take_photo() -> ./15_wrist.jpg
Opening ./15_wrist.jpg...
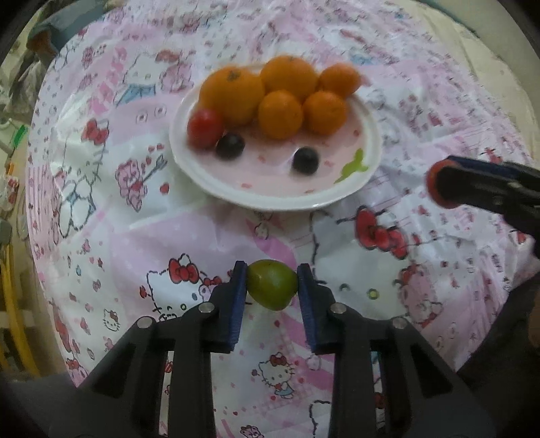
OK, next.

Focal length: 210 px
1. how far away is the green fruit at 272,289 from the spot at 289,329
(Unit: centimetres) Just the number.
5.5
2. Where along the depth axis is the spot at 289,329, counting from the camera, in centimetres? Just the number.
13.6
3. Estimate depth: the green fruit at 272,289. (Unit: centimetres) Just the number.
10.7
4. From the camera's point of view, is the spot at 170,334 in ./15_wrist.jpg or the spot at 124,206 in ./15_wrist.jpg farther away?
spot at 124,206 in ./15_wrist.jpg
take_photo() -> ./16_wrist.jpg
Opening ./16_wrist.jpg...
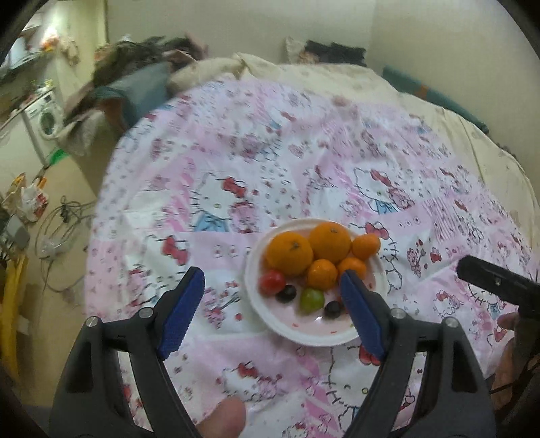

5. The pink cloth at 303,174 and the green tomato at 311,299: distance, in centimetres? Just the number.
23.5
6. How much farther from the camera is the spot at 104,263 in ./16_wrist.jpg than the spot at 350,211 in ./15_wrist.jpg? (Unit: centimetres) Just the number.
8.8
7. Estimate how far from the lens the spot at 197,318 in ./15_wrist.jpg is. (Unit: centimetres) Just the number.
7.0
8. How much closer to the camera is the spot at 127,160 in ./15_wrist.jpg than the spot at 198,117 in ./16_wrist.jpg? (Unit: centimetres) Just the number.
32.3
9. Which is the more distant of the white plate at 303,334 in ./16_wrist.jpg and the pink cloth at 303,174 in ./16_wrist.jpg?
pink cloth
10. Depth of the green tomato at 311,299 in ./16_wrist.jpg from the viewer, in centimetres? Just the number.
24.0
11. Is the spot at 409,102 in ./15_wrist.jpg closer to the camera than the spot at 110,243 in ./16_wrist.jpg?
Yes
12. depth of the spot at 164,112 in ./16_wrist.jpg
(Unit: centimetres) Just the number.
39.8
